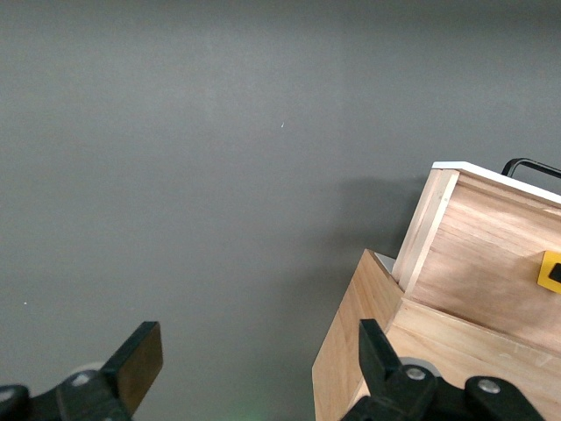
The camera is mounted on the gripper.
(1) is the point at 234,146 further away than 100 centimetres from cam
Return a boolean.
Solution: False
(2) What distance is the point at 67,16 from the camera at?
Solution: 53.4 centimetres from the camera.
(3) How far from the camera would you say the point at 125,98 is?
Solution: Maybe 55.6 centimetres.
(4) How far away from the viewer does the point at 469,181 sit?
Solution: Roughly 41.3 centimetres from the viewpoint.
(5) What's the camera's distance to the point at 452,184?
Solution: Estimated at 39.9 centimetres.
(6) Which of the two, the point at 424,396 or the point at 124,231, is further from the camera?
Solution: The farther one is the point at 124,231.
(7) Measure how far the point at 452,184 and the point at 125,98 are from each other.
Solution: I get 51.0 centimetres.
